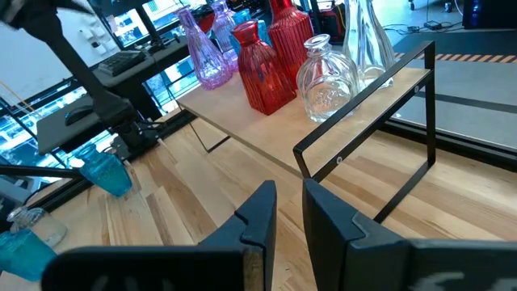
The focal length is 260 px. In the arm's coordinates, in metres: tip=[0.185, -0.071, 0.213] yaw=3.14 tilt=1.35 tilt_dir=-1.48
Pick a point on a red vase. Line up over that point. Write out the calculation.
Red vase: pixel (270, 89)
Where the gripper would land: below the picture
Gap right in the picture ≈ -0.021 m
Gap up in the picture ≈ 0.240 m
Picture right, in the arm's axes = (cos(yaw), sin(yaw)) = (cos(3.14), sin(3.14)) = (-1.000, 0.002)
Picture up, in the arm's axes = (-sin(yaw), cos(yaw)) = (-0.002, -1.000)
Move = gap right × picture right + gap up × picture up = -0.021 × (-1.000, 0.002) + 0.240 × (-0.002, -1.000) = (0.021, -0.240) m
New position = tip + move = (0.185, -0.071) + (0.021, -0.240) = (0.206, -0.311) m
Distance to move = √(0.021² + (-0.240)²) = 0.241 m
Lined up before moving (within 0.02 m)? 0.241 ≥ 0.02, so no
